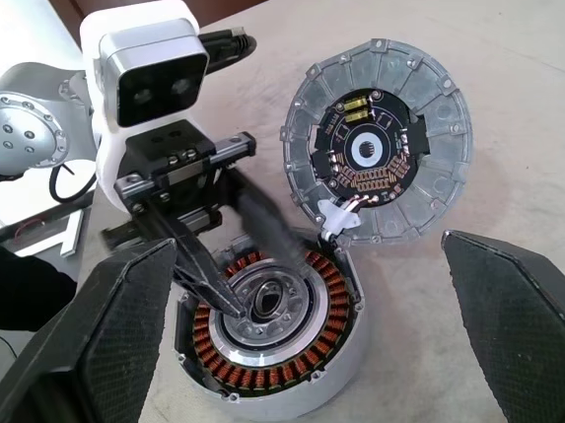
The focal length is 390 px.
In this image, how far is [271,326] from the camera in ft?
0.573

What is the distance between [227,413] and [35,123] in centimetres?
20.6

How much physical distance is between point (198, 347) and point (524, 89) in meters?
0.295

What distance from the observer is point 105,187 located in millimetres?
196

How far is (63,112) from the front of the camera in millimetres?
240

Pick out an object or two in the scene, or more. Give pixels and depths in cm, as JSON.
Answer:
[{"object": "small white plug", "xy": [335, 217], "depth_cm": 17.9}, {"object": "palm-sized silvery-grey spoked rotor", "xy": [380, 180], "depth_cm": 17.4}, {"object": "shallow round dark motor housing", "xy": [281, 373], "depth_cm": 16.2}]

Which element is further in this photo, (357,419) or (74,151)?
(74,151)

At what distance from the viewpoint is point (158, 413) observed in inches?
7.30

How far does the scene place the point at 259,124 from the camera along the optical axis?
0.364m

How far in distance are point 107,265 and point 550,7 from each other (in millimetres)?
468

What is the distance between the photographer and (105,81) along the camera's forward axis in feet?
0.521

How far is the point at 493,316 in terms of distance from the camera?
7.9cm

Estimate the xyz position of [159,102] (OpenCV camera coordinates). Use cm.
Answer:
(-5.5, -4.9, 17.4)

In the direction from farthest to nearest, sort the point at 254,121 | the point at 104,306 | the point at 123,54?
1. the point at 254,121
2. the point at 123,54
3. the point at 104,306

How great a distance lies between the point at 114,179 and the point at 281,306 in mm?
105

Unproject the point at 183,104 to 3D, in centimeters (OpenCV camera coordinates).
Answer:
(-4.8, -5.2, 18.8)

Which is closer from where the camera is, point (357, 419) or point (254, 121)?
point (357, 419)

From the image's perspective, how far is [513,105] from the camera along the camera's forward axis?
0.932 feet
